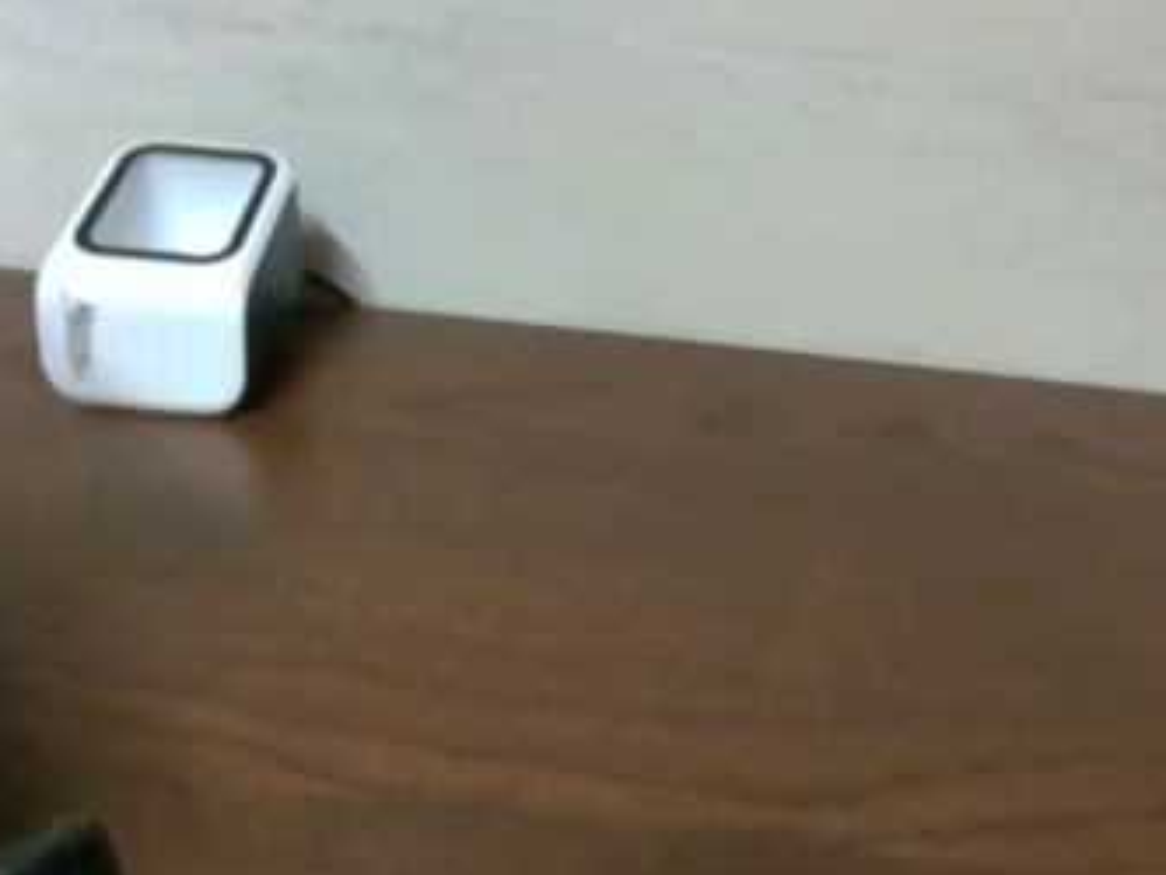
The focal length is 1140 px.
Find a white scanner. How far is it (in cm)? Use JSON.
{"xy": [166, 271], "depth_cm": 45.9}
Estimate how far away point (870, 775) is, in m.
0.34
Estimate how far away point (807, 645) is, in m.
0.38
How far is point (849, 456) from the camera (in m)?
0.50
